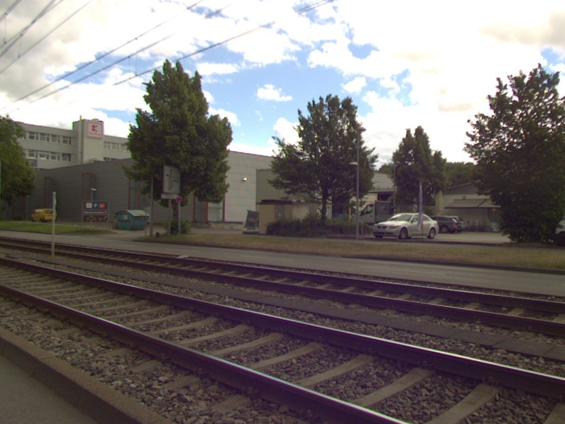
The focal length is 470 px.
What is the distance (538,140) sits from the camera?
18216 mm

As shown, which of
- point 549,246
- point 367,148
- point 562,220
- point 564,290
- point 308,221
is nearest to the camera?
point 564,290

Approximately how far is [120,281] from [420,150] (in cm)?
3778

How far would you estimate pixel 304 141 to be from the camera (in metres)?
28.9

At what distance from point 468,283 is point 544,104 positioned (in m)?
13.8

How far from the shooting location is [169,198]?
32227 mm

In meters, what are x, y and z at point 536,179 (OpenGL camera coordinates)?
(11.01, 1.35, -19.30)

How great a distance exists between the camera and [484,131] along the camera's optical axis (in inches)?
819

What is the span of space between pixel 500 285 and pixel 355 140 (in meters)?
20.1

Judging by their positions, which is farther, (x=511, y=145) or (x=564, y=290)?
(x=511, y=145)

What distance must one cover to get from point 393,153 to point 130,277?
3794 cm

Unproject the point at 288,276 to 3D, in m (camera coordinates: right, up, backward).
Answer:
(0.15, -1.42, -10.84)

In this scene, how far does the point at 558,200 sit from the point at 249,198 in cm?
4662

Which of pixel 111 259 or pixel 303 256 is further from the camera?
pixel 303 256

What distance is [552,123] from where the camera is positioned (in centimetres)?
1994

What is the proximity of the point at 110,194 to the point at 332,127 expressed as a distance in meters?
54.2

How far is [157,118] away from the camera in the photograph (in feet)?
112

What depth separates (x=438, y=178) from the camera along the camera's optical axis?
44.8 meters

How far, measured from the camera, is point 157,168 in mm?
32423

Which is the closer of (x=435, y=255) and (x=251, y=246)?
(x=435, y=255)

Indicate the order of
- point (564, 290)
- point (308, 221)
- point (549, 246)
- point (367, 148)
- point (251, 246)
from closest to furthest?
point (564, 290) < point (549, 246) < point (251, 246) < point (367, 148) < point (308, 221)

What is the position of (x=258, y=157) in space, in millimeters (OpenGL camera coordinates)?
(-3152, 7142, -63913)

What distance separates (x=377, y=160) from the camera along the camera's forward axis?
1221 inches
